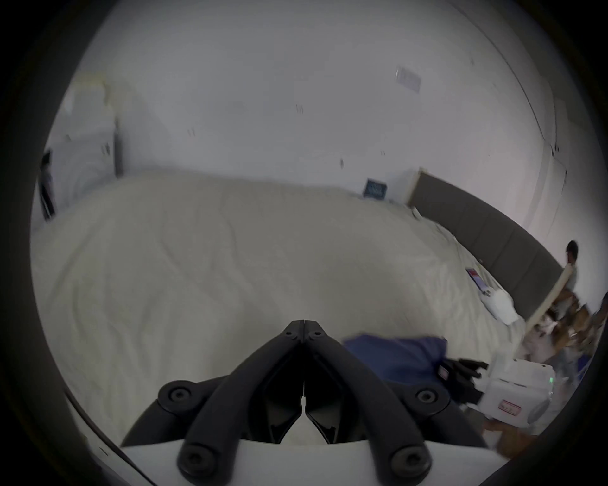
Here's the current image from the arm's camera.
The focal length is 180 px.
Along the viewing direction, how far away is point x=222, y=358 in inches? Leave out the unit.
7
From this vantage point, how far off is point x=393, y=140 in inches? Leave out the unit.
39
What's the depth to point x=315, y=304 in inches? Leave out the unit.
12
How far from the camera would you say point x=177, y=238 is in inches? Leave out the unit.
14
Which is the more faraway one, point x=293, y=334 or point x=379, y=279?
point x=379, y=279
